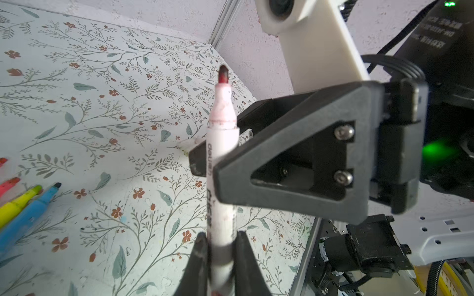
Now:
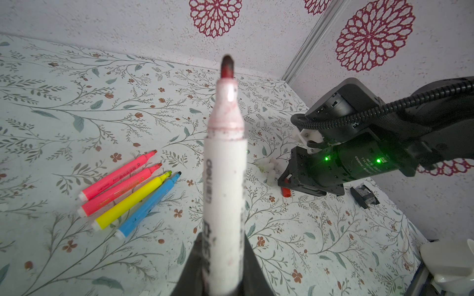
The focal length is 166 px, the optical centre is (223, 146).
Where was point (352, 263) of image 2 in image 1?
[274, 222]
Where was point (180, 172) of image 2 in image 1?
[58, 184]
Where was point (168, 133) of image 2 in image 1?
[32, 126]
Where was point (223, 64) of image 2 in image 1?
moved
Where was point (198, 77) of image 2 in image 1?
[88, 35]
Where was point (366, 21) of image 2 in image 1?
out of view
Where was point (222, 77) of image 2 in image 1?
moved
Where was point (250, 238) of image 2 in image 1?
[173, 237]
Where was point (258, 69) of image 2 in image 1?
[178, 28]
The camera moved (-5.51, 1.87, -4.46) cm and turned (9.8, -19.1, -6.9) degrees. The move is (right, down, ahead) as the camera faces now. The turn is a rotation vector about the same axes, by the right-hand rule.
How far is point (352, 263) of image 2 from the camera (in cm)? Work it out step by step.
In image 1: (274, 222)
Lens distortion: small, but non-square pixels can throw off triangulation
Estimated depth ≈ 32.4 cm
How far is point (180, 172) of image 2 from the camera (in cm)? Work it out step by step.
In image 1: (58, 184)
Lens distortion: small
Corrected for the turn = (58, 184) rotated by (-9.8, 19.1, 6.9) degrees = (135, 189)
Shift in x = 135 − 180 = -45 px
Pixels from centre = 135 − 223 = -88 px
Depth = (focal length × move right − pixels from centre × move ahead) ÷ shift = (166 × (-5.51) − (-88) × (-4.46)) ÷ (-45) = (-914.66 − 392.48) ÷ (-45) = -1307.14 ÷ (-45) = 29.0 cm
